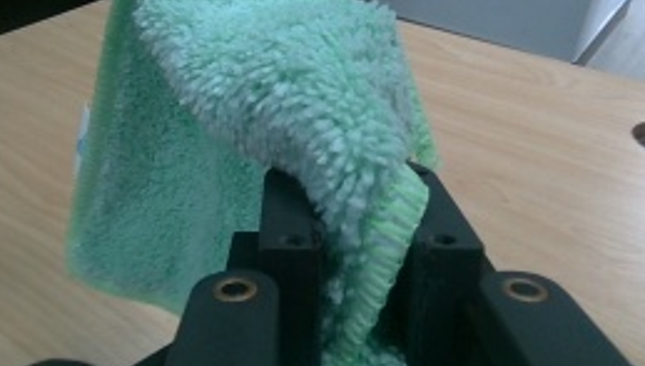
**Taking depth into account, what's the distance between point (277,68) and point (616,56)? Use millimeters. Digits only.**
2052

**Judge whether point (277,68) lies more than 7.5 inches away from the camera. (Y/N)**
N

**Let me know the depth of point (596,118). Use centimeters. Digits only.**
40.5

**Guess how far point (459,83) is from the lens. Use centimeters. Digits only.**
44.5

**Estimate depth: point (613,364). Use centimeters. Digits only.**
6.0

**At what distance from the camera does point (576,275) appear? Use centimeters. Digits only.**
28.3

